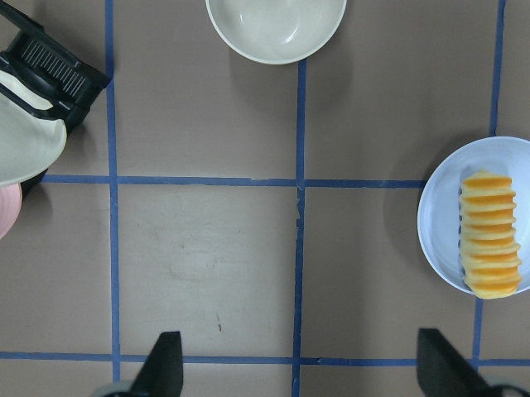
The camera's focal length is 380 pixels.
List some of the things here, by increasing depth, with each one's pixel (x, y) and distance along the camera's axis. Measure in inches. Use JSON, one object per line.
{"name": "white bowl", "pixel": [29, 145], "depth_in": 16.9}
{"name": "pink plate", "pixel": [11, 198], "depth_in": 17.7}
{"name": "yellow bread loaf", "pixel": [490, 261], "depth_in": 17.9}
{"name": "white bowl", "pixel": [264, 31], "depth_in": 18.5}
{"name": "white plate", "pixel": [438, 222], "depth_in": 19.5}

